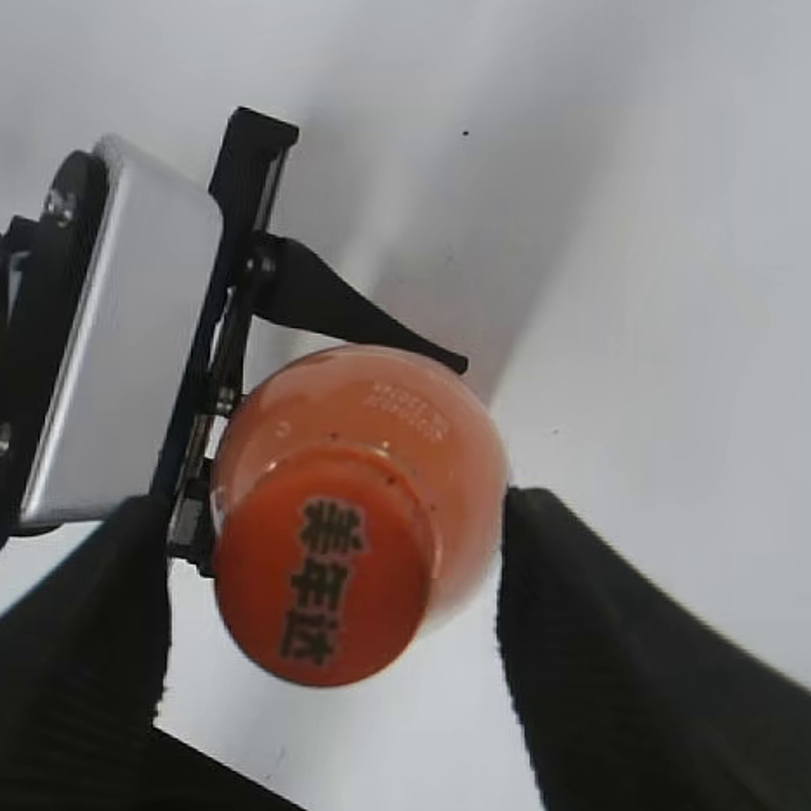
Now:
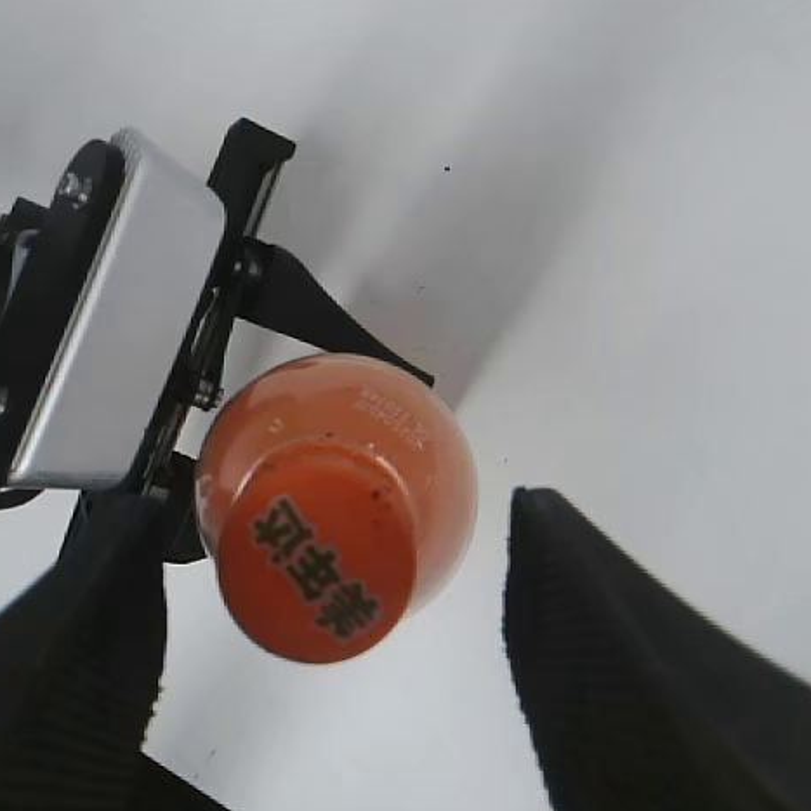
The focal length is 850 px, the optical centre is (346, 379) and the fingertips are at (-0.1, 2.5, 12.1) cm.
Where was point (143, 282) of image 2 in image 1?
[140, 296]
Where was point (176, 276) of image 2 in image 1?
[175, 287]
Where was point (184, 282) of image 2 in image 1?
[186, 291]
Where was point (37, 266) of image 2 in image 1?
[29, 290]
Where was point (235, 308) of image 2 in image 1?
[251, 306]
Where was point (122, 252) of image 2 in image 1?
[114, 268]
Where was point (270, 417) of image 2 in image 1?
[277, 421]
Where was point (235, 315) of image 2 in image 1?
[252, 313]
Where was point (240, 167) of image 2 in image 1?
[241, 160]
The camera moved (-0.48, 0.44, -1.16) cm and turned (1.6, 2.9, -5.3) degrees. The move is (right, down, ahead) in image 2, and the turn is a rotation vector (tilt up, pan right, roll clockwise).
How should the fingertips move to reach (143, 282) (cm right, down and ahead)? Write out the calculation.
In image 1: (140, 296)
Lens distortion: small
Corrected for the turn = (140, 296) rotated by (-1.6, -2.9, 5.3) degrees = (102, 298)
Disparity in x = 102 − 143 = -41 px
Pixels from centre = 102 − 346 = -244 px
Depth = (focal length × move right − pixels from centre × move ahead) ÷ disparity = (850 × (-0.48) − (-244) × (-1.16)) ÷ (-41) = (-408 − 283.04) ÷ (-41) = -691.04 ÷ (-41) = 16.9 cm
Right of the camera = (x − centre x) × depth ÷ focal length = (143 − 346) × 16.9 ÷ 850 = -4.0 cm
Down from the camera = (y − centre y) × depth ÷ focal length = (282 − 379) × 16.9 ÷ 850 = -1.9 cm
From the fingertips = (right, down, depth) − fingertips = (-4.0, -1.9, 16.9) − (-0.1, 2.5, 12.1) = (-3.9, -4.4, 4.8) cm
Is that point where the fingertips would close? no
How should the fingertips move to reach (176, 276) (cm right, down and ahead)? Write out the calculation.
In image 1: (175, 287)
Lens distortion: small
Corrected for the turn = (175, 287) rotated by (-1.6, -2.9, 5.3) degrees = (139, 293)
Disparity in x = 139 − 176 = -37 px
Pixels from centre = 139 − 346 = -207 px
Depth = (focal length × move right − pixels from centre × move ahead) ÷ disparity = (850 × (-0.48) − (-207) × (-1.16)) ÷ (-37) = (-408 − 240.12) ÷ (-37) = -648.12 ÷ (-37) = 17.5 cm
Right of the camera = (x − centre x) × depth ÷ focal length = (176 − 346) × 17.5 ÷ 850 = -3.5 cm
Down from the camera = (y − centre y) × depth ÷ focal length = (276 − 379) × 17.5 ÷ 850 = -2.1 cm
From the fingertips = (right, down, depth) − fingertips = (-3.5, -2.1, 17.5) − (-0.1, 2.5, 12.1) = (-3.4, -4.6, 5.4) cm
Is that point where the fingertips would close? no
